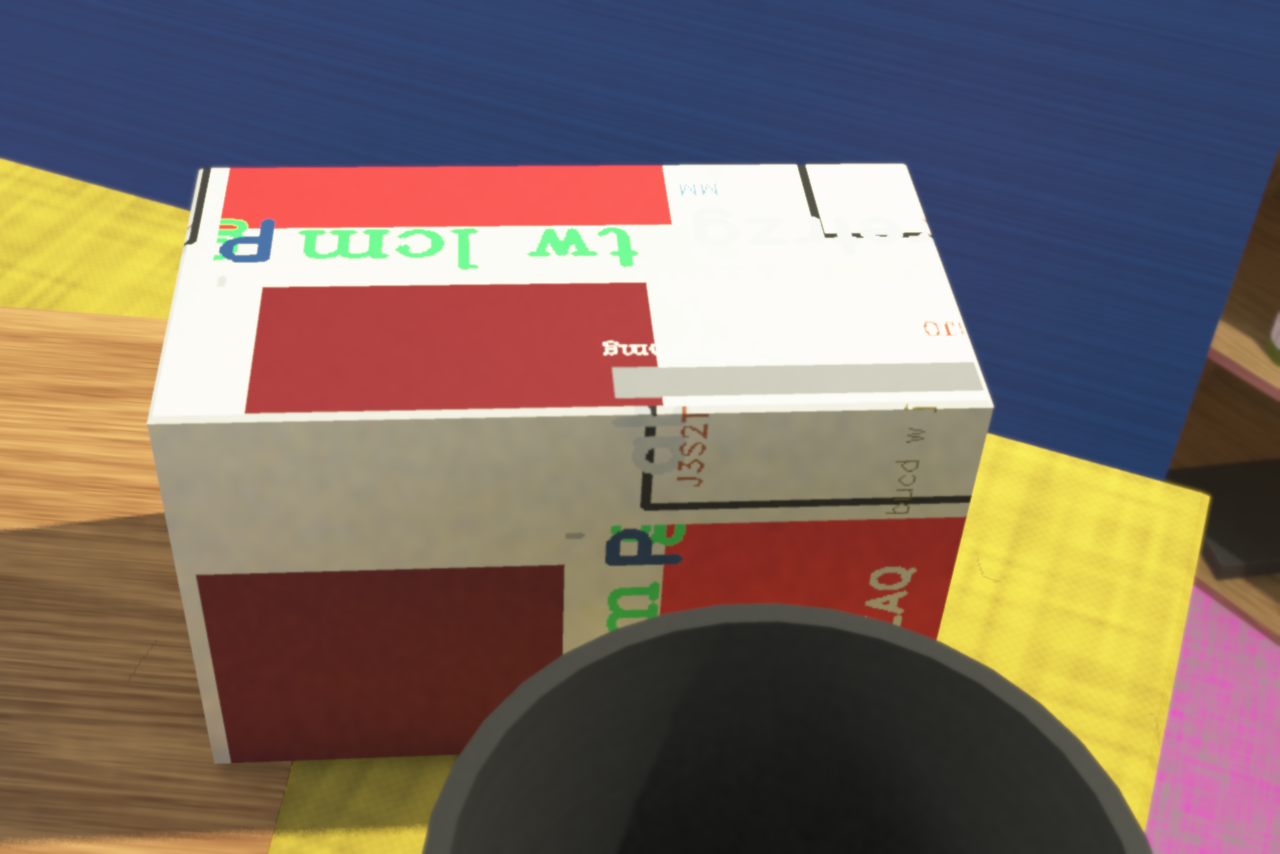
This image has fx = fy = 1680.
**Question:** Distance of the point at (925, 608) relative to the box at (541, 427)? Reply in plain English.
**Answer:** Somewhere around 8 centimetres.

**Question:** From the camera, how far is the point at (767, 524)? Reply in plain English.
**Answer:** 26 centimetres, roughly.

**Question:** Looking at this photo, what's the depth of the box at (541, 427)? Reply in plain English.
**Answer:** About 24 centimetres.

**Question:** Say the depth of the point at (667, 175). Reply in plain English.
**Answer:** 29 centimetres or so.

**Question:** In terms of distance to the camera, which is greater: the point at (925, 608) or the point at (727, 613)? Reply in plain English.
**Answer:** the point at (925, 608)

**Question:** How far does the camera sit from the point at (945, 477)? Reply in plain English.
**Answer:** The point at (945, 477) sits about 26 centimetres away.

